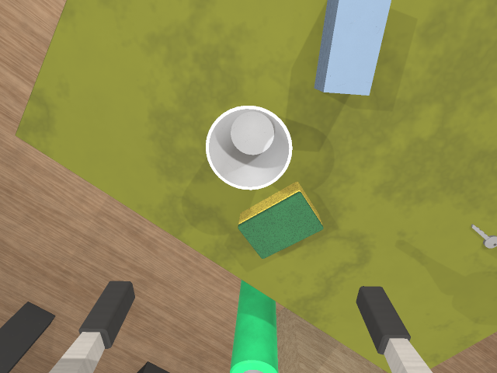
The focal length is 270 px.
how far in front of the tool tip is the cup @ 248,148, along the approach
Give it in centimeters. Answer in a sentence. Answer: The forward offset of the cup @ 248,148 from the gripper's fingertips along the gripper's axis is 25.6 centimeters.
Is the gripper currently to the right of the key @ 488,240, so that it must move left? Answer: No
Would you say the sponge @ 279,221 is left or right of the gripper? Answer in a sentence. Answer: In this image, the sponge @ 279,221 sits on the gripper's right.
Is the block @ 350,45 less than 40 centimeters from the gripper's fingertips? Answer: Yes
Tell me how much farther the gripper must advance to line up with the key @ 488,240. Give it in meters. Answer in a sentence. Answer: The approach-axis offset between the TCP and the key @ 488,240 is 0.234 meters.
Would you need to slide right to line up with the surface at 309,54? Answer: Yes
